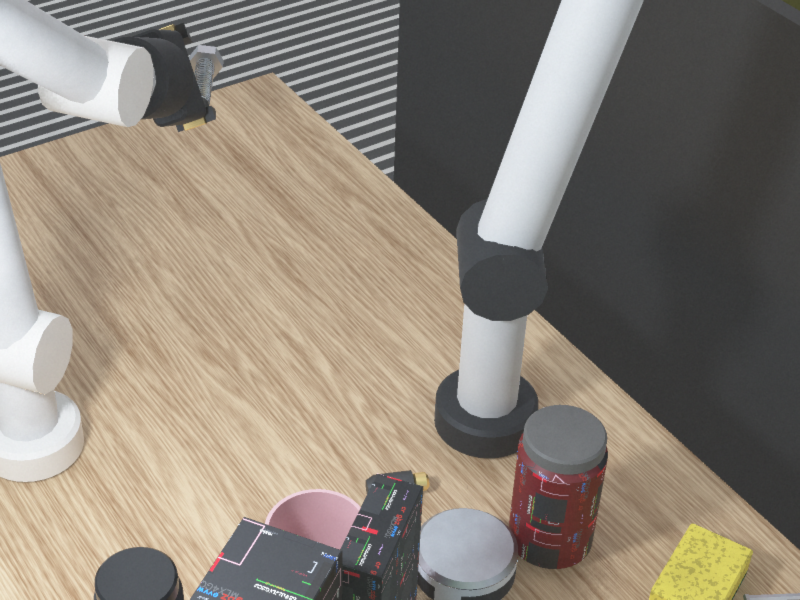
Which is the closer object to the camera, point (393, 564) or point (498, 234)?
point (393, 564)

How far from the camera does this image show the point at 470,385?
1.26m

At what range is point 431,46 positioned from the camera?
5.942ft

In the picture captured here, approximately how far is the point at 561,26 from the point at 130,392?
0.55 meters

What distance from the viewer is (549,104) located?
106.5cm

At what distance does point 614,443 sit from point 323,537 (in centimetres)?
29.8

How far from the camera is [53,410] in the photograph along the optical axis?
48.72 inches

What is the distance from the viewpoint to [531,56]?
1.64 metres

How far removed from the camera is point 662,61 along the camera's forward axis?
144.6 centimetres

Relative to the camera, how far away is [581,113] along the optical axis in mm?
1066

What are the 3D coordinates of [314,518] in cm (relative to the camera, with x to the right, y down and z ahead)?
(-6.9, 17.6, 115.1)

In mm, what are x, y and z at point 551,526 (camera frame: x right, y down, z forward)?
(122, 182, 1148)

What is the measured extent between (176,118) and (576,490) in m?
0.52

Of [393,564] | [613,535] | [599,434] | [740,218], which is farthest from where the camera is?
[740,218]

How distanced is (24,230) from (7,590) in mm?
480

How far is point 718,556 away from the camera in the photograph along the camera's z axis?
45.90 inches

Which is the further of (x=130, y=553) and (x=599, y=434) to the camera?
(x=599, y=434)
